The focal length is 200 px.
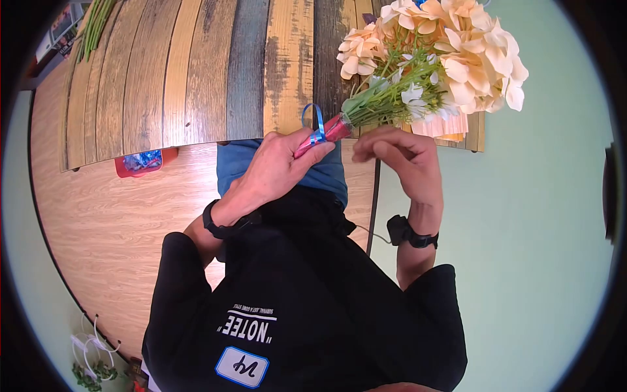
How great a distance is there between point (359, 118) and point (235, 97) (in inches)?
7.27

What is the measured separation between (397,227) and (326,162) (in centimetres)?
30.3

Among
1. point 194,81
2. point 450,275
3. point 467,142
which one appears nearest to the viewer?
point 194,81

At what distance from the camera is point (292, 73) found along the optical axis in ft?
0.910

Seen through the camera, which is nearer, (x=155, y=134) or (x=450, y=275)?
(x=155, y=134)

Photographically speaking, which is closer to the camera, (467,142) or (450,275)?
(450,275)

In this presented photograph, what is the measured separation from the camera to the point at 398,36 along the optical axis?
0.200 metres

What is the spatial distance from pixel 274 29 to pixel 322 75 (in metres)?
0.118

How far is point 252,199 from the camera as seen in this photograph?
0.254m

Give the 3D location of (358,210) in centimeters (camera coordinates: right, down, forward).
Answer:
(30.3, 11.2, 129.7)

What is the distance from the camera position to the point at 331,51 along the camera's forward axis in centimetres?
28.4

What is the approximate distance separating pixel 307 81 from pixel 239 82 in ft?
0.352

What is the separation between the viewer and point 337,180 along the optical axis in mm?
556

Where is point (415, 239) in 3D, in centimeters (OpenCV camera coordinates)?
(18.3, 8.0, 31.5)

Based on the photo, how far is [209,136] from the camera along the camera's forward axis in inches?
10.51

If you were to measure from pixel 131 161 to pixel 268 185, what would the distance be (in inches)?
36.85

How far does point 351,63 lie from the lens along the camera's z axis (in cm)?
23.7

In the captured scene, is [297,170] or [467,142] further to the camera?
[467,142]

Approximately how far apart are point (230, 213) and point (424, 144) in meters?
0.267

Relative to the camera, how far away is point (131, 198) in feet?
2.615

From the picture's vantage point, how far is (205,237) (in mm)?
285

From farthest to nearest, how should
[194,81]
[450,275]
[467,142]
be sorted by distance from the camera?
[467,142] → [450,275] → [194,81]

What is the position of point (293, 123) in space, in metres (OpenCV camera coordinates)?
(-0.028, -0.110, 0.302)
